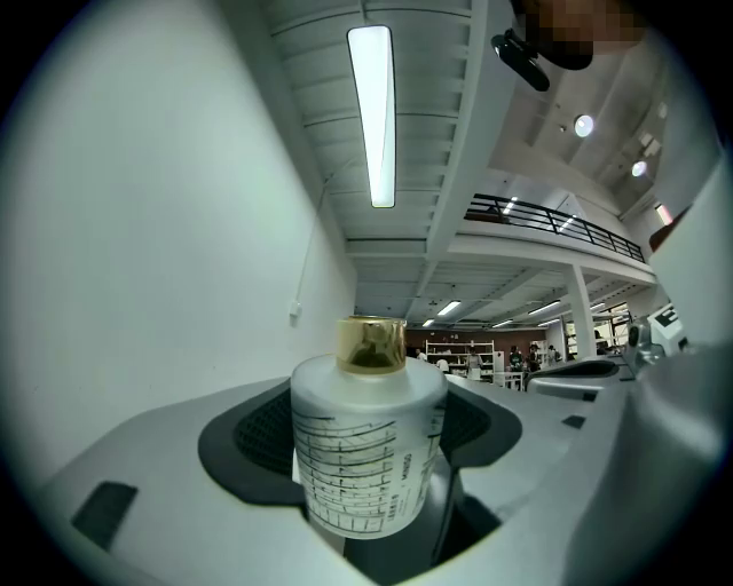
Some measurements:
point (332, 234) camera range: 1.78 m
measured depth of point (278, 271): 0.92 m
point (417, 259) distance to camera: 2.70 m
point (332, 234) / point (332, 190) distance: 0.45 m
point (424, 166) z-depth: 1.24 m
depth gap point (332, 190) vs point (252, 197): 0.90 m
